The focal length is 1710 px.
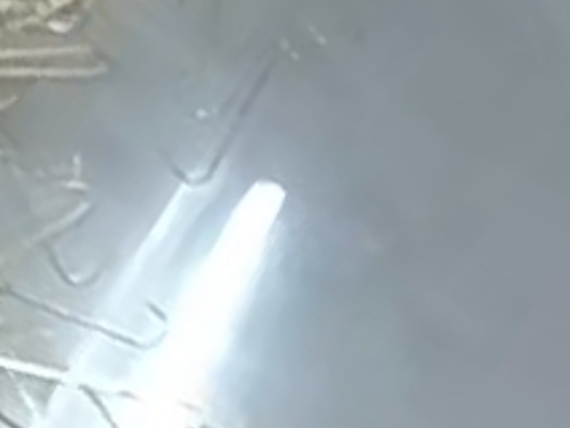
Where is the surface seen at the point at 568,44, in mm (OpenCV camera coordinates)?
(93, -56, 558)

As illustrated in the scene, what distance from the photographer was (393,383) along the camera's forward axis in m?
0.476

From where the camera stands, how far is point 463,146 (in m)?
0.523

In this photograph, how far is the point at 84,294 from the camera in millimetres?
508

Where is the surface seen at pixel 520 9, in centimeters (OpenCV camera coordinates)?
(8.0, -6.9, 57.6)

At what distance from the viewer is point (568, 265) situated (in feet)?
1.634

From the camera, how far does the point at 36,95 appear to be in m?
0.569

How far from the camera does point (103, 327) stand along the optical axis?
0.502 meters

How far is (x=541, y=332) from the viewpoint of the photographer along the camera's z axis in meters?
0.484

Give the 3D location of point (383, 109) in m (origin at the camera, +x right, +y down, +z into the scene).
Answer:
(0.030, -0.032, 0.529)

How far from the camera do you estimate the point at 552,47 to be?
21.97 inches

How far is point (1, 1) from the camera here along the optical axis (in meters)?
0.611

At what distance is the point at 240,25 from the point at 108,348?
0.142m
